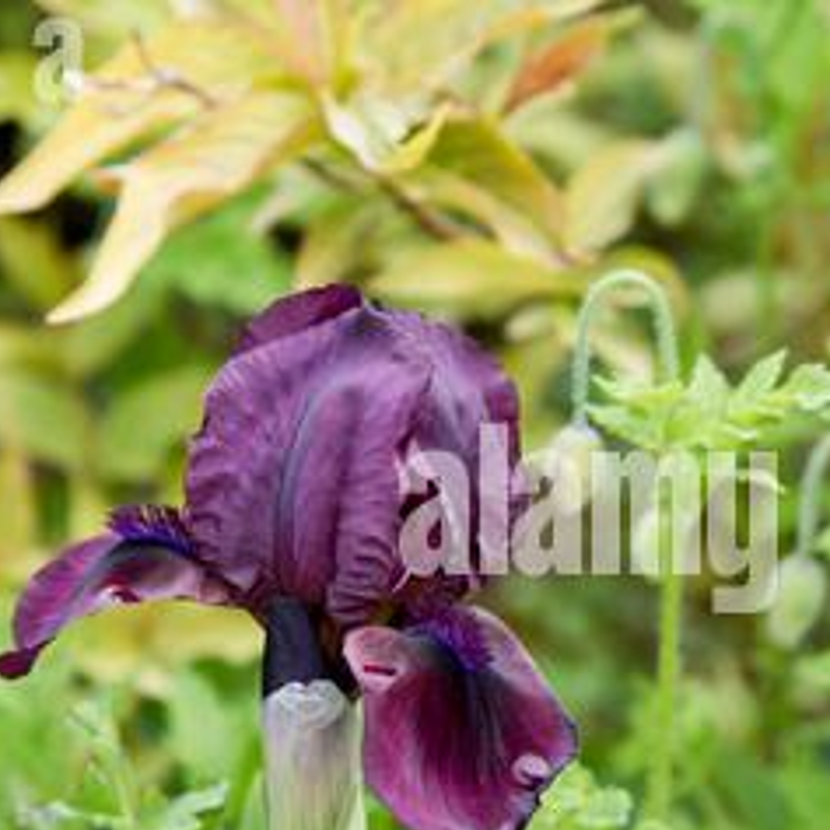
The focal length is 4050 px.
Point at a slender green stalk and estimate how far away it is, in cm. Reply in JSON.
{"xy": [663, 516], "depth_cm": 76.3}
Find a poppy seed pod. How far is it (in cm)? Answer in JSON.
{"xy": [796, 600], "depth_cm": 82.6}
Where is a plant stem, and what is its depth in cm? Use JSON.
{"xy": [667, 663], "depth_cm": 75.9}
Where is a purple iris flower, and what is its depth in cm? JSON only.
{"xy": [344, 558], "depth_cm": 67.3}
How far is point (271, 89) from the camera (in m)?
0.822
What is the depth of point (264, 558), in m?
0.679
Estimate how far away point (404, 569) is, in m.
0.677
